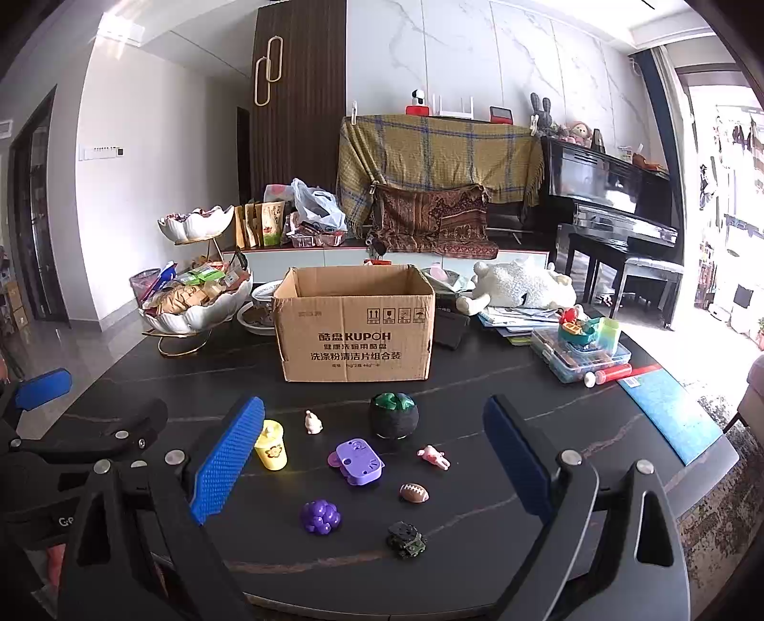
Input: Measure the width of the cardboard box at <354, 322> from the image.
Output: Just about 0.230 meters.
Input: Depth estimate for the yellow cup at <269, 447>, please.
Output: 0.280 meters, roughly.
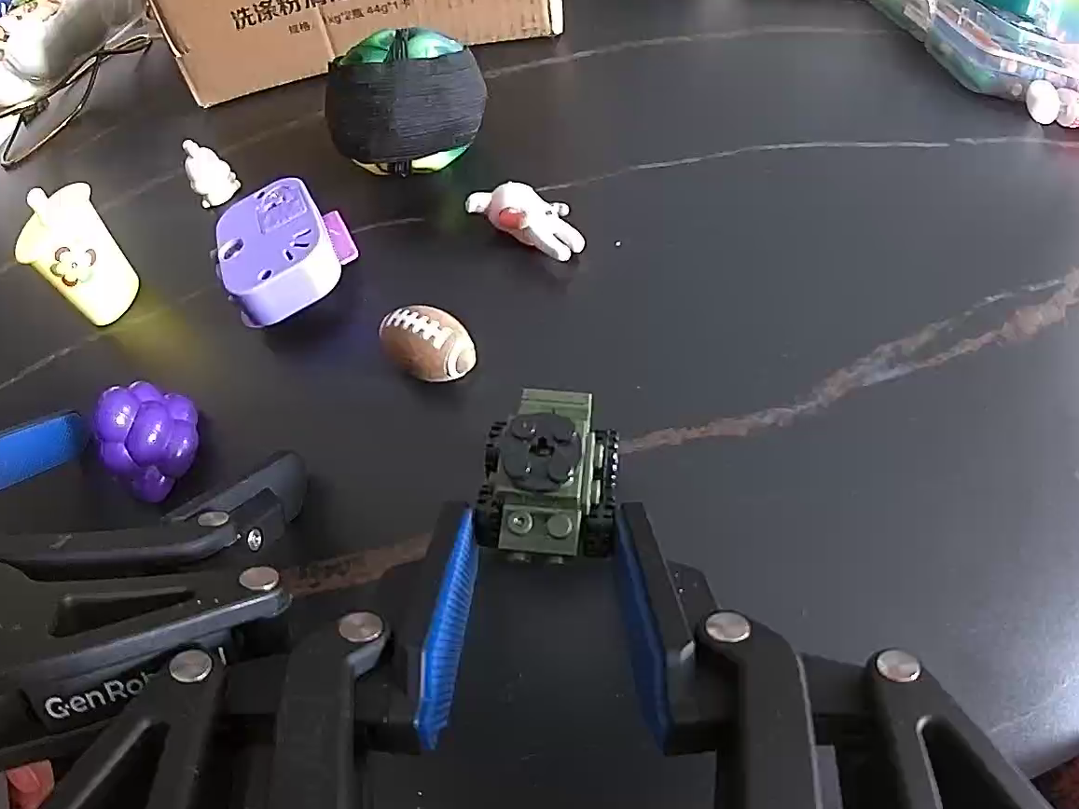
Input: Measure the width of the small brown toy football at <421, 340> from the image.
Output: Just about 0.027 meters.
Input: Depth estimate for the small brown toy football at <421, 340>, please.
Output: 0.153 meters, roughly.
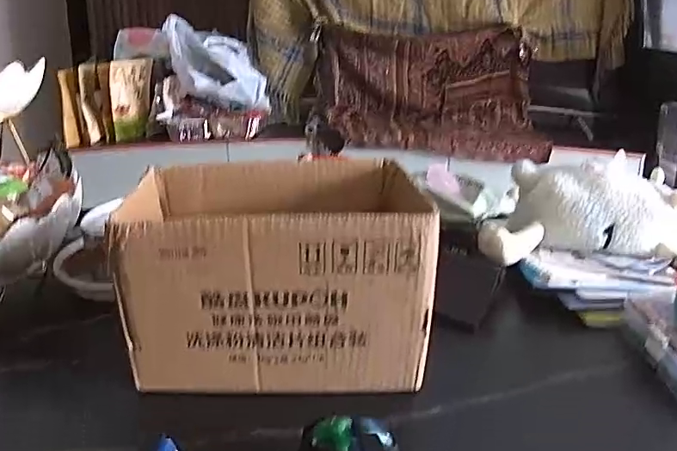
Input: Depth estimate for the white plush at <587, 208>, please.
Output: 0.511 meters, roughly.
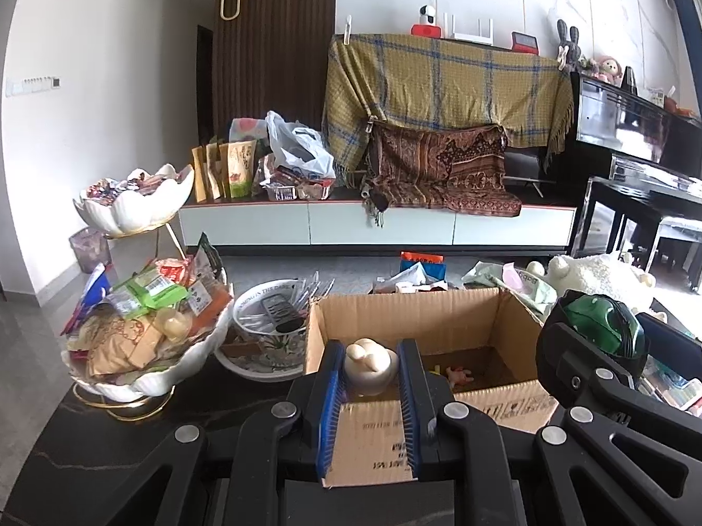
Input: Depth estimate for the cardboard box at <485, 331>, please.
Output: 0.363 meters, roughly.
